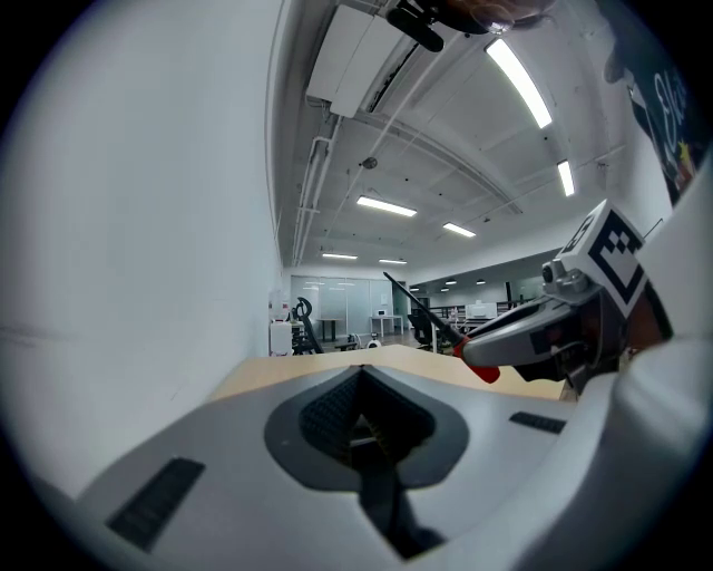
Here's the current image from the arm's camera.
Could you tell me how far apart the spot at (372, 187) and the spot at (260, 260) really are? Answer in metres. About 2.776m apart.
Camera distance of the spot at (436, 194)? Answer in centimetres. I'd say 328.8cm.
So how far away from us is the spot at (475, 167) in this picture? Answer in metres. 2.114m.
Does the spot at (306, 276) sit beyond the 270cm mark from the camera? yes
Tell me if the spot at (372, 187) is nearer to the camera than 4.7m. yes
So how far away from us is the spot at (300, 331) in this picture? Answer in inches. Somewhere near 129.2in.
